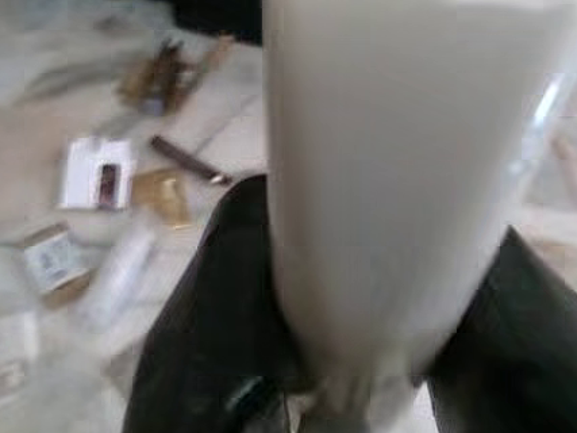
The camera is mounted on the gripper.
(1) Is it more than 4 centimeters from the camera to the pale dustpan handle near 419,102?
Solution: yes
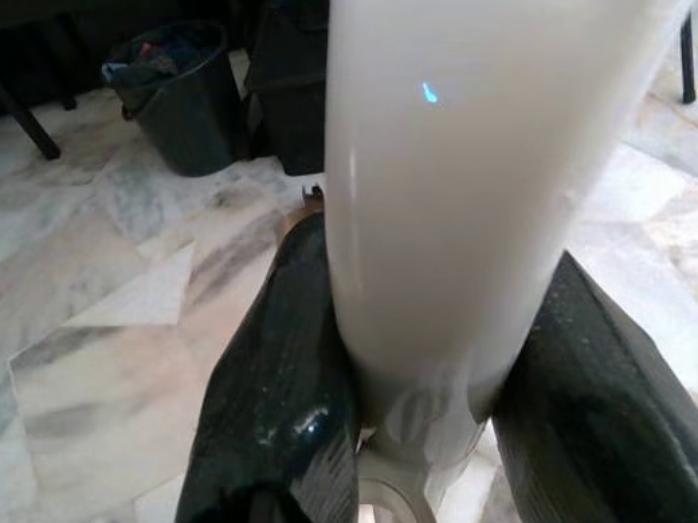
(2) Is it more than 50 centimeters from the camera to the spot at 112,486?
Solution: yes
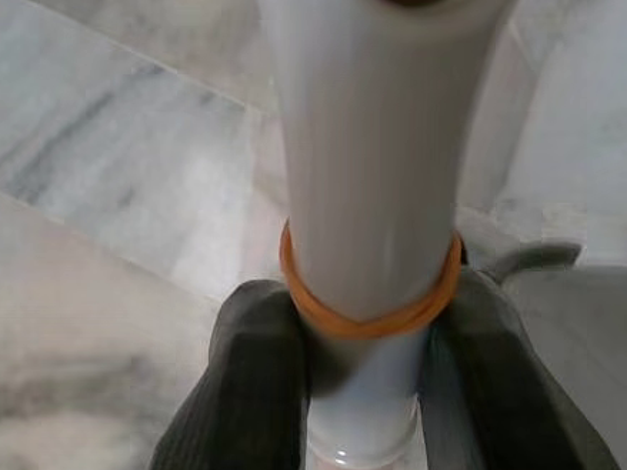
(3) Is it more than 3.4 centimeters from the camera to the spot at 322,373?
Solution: yes
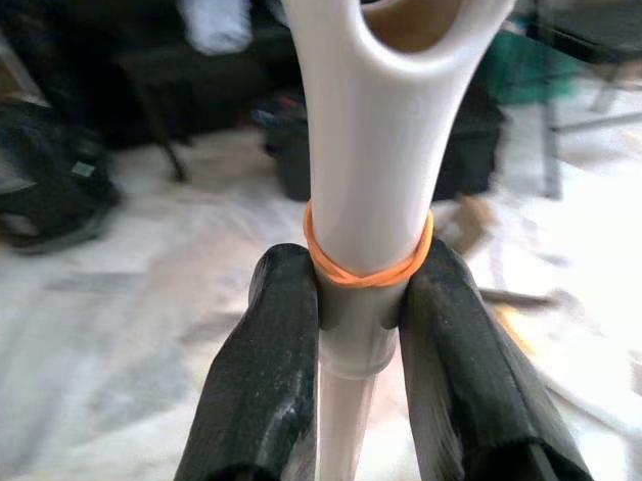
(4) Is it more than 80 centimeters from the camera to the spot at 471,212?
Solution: yes
